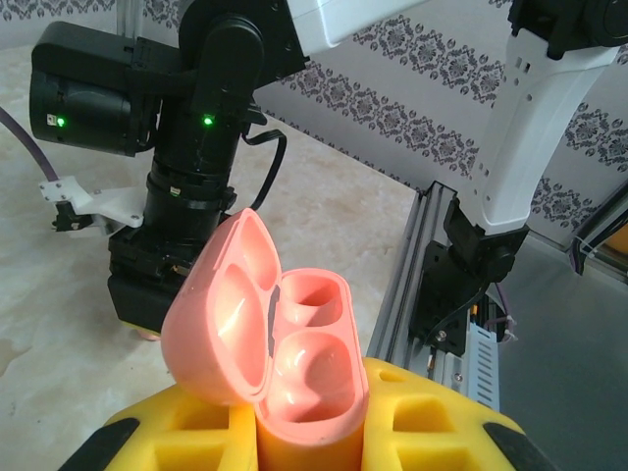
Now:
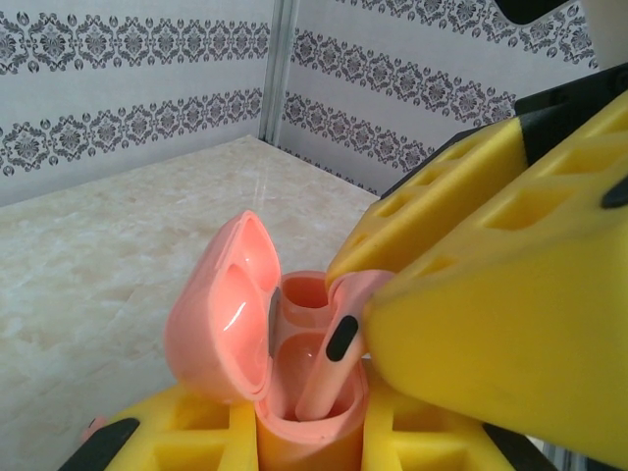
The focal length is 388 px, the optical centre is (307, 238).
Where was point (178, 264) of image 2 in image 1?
[15, 171]
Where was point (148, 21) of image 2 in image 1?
out of view
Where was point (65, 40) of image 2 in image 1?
out of view
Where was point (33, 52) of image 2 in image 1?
out of view
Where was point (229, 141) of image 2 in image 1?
hidden
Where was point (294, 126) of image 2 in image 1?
[158, 24]
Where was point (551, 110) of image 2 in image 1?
moved
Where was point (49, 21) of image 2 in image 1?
out of view
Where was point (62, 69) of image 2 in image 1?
out of view
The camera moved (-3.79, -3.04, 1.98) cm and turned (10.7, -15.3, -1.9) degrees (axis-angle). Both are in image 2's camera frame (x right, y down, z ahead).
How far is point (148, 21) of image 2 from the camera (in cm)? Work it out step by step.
In image 1: out of view, so can't triangulate
Depth ≈ 59.9 cm
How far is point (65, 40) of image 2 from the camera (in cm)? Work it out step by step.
In image 1: out of view, so can't triangulate
Depth ≈ 51.8 cm
